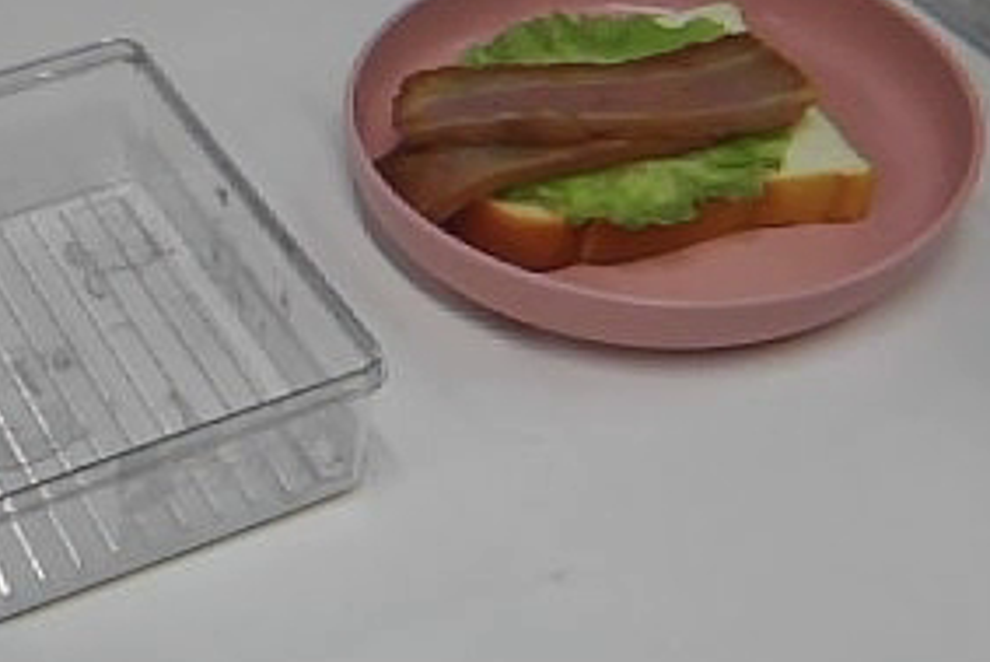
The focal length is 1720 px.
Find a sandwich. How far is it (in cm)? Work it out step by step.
Position in the image: (592, 138)
Edges: (378, 158), (828, 115)
Apparent span = √((828 − 378)² + (158 − 115)²) = 452 px
Physical span ≈ 15.1 cm
Depth = focal length × physical span ÷ apparent span = 1720 × 15.1 ÷ 452 = 57.5 cm
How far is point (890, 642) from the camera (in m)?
0.461
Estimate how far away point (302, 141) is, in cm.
62.6
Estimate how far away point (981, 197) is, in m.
0.586
